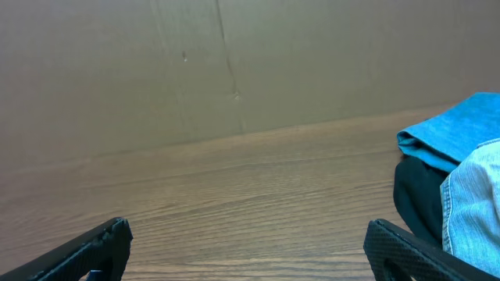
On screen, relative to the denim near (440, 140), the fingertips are lower.
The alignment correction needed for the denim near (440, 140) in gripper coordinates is 28 cm to the right and 8 cm down.
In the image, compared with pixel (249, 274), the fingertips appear higher.
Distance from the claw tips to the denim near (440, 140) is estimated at 40 cm.
